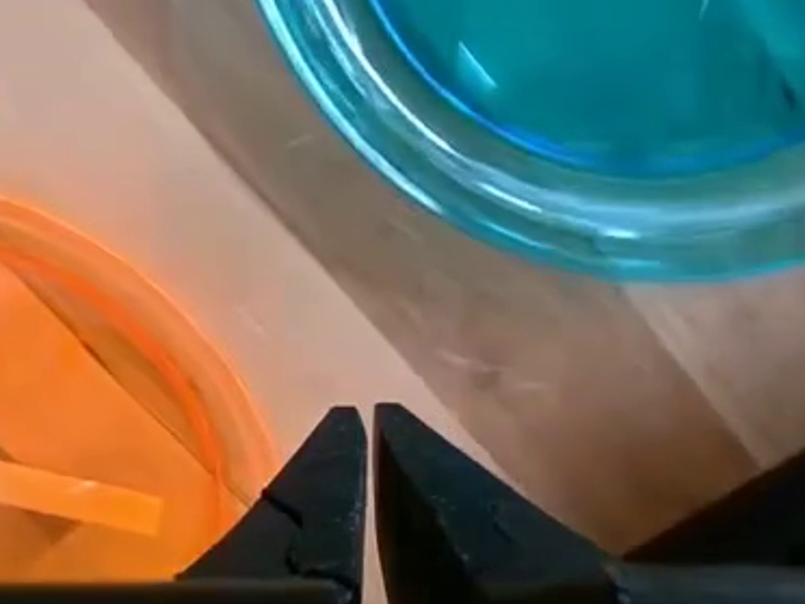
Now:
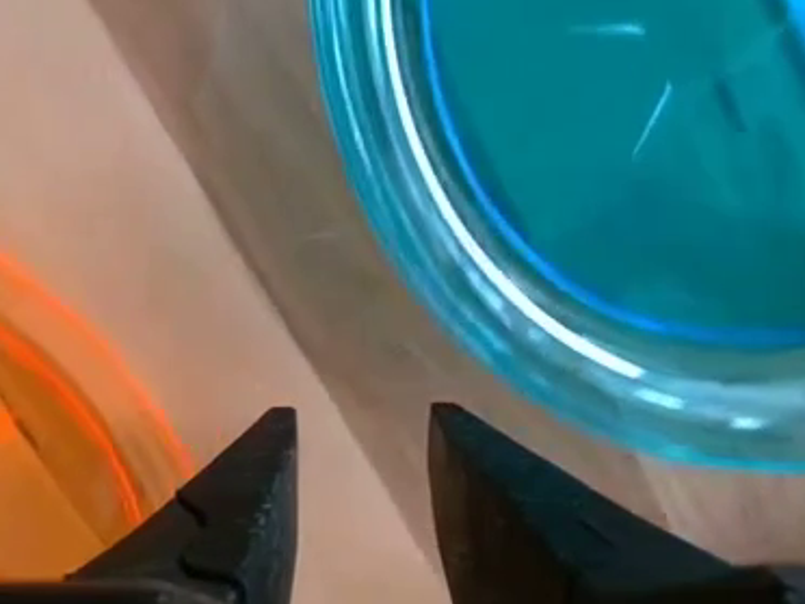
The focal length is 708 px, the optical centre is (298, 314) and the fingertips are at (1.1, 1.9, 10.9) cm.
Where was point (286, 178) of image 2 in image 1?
[254, 99]
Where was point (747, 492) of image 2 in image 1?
[735, 301]
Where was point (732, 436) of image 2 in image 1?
[711, 250]
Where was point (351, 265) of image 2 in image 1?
[324, 160]
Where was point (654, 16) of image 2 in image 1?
out of view
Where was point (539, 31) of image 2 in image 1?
out of view
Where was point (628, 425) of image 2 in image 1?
[607, 258]
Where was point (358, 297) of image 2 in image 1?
[337, 188]
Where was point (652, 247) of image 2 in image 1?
[598, 93]
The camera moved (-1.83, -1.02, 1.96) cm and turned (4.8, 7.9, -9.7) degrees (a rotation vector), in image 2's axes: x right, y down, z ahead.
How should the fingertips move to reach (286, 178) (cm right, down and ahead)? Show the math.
In image 1: (254, 99)
Lens distortion: small
Without the rotation = (254, 99) rotated by (-4.8, -7.9, 9.7) degrees = (189, 147)
Shift in x = 189 - 286 = -97 px
Pixels from centre = 189 - 298 = -109 px
Depth = (focal length × move right - pixels from centre × move ahead) / shift = (708 × (-1.83) - (-109) × 1.96) / (-97) = (-1295.64 - (-213.64)) / (-97) = -1082 / (-97) = 11.2 cm
Right of the camera = (x - centre x) × depth / focal length = (286 - 298) × 11.2 / 708 = -0.2 cm
Down from the camera = (y - centre y) × depth / focal length = (178 - 314) × 11.2 / 708 = -2.2 cm
From the fingertips = (right, down, depth) - fingertips = (-0.2, -2.2, 11.2) - (1.1, 1.9, 10.9) = (-1.3, -4.1, 0.3) cm
Between the fingers? no
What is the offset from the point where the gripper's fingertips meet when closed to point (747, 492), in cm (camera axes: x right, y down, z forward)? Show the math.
In image 1: (735, 301)
Lens distortion: small
Without the rotation = (735, 301) rotated by (-4.8, -7.9, 9.7) degrees = (604, 420)
Shift in x = 604 - 747 = -143 px
Pixels from centre = 604 - 298 = 306 px
Depth = (focal length × move right - pixels from centre × move ahead) / shift = (708 × (-1.83) - 306 × 1.96) / (-143) = (-1295.64 - 599.76) / (-143) = -1895.4 / (-143) = 13.3 cm
Right of the camera = (x - centre x) × depth / focal length = (747 - 298) × 13.3 / 708 = 8.4 cm
Down from the camera = (y - centre y) × depth / focal length = (492 - 314) × 13.3 / 708 = 3.3 cm
From the fingertips = (right, down, depth) - fingertips = (8.4, 3.3, 13.3) - (1.1, 1.9, 10.9) = (7.3, 1.4, 2.4) cm
Between the fingers? no
